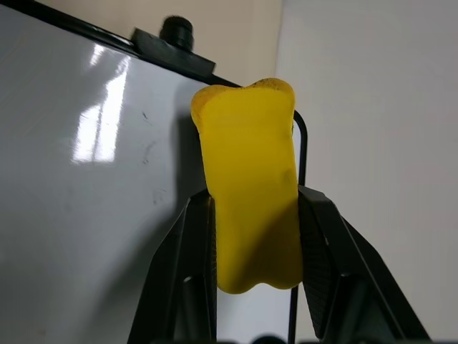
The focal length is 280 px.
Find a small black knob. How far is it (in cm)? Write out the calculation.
Position in the image: (177, 28)
Opposite edges: (163, 25), (192, 37)
Apparent span = √((192 − 163)² + (37 − 25)²) = 31 px
Physical span ≈ 1.1 cm
Distance = focal length × physical span / apparent span = 280 × 1.1 / 31 = 9.9 cm
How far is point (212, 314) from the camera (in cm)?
7.3
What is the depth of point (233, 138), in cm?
9.2
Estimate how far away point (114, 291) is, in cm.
8.9
